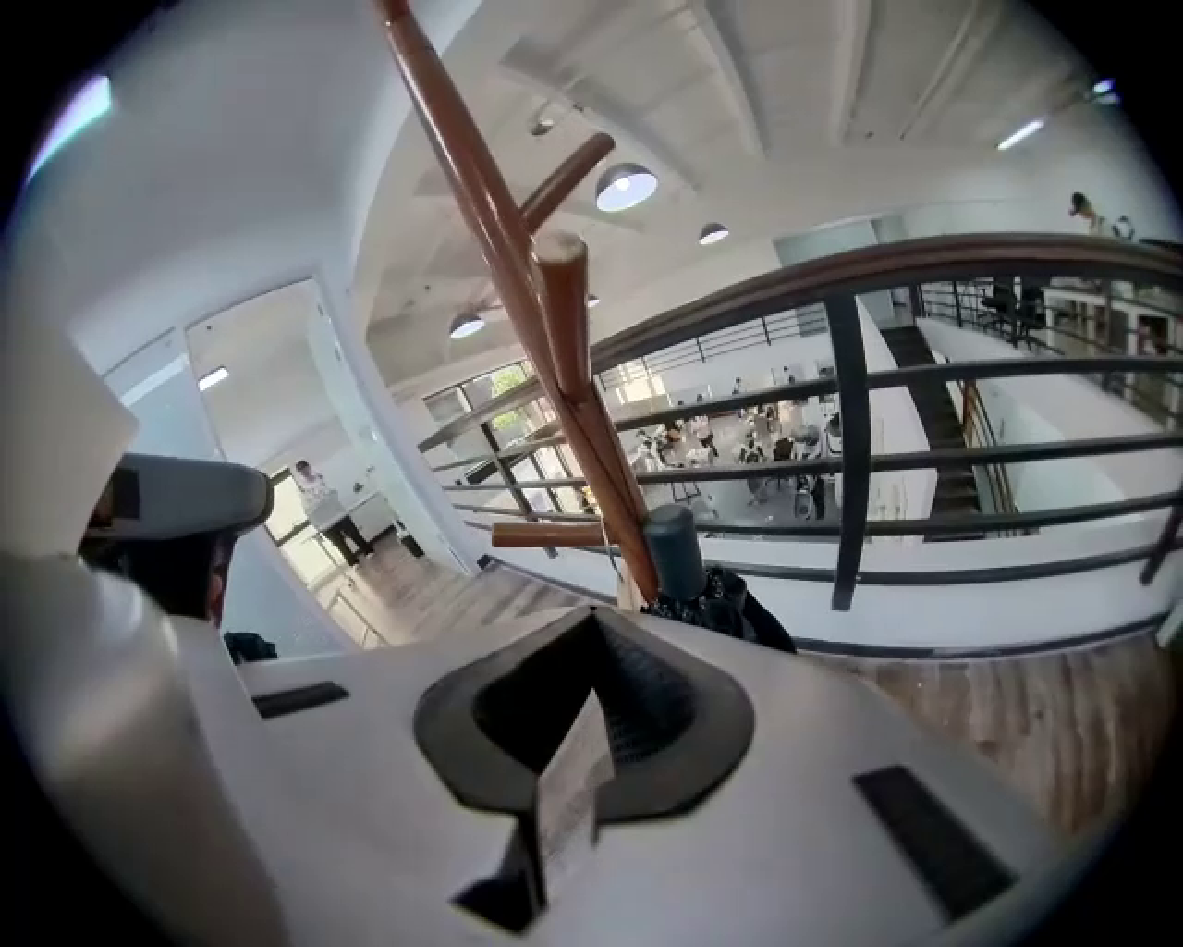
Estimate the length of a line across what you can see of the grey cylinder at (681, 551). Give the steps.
Physical span ≈ 3.2 cm
Opposite edges: (653, 558), (700, 547)
Span in the image = √((700 - 653)² + (558 - 547)²) = 48 px
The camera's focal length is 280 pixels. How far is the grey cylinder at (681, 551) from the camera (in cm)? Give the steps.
Depth = focal length × physical span / span in the image = 280 × 3.2 / 48 = 18.7 cm
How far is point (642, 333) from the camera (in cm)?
61.4
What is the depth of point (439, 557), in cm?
219.0
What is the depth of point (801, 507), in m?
3.831
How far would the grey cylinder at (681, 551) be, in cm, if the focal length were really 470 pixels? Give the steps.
Depth = focal length × physical span / span in the image = 470 × 3.2 / 48 = 31.3 cm
